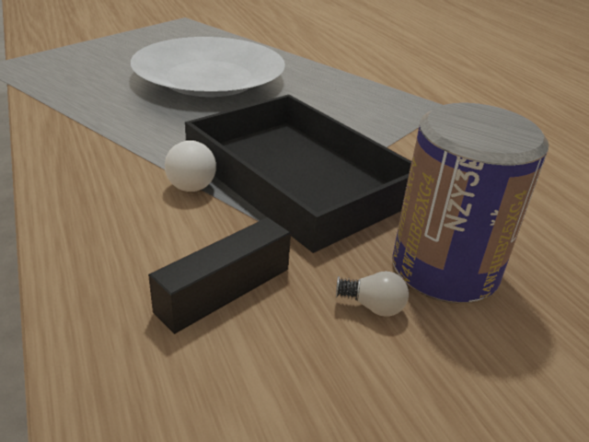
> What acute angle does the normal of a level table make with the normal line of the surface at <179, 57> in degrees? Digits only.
26
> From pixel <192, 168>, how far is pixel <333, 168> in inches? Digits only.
5
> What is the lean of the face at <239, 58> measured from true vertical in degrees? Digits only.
64
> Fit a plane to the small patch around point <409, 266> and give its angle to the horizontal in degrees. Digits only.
90
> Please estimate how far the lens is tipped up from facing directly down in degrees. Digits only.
55
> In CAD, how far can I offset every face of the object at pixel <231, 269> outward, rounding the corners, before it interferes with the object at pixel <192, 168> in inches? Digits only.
3
